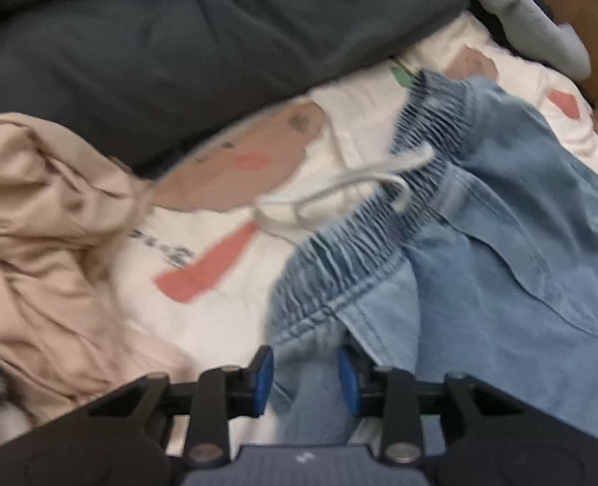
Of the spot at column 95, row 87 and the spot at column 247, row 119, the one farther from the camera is the spot at column 247, row 119.
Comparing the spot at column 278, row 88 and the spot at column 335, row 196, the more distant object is the spot at column 278, row 88.
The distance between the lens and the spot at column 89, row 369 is 15.1 centimetres.
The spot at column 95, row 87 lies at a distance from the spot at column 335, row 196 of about 22.4 centimetres.
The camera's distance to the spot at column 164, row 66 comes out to 24.9 centimetres.
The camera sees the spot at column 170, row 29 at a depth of 23.7 centimetres.
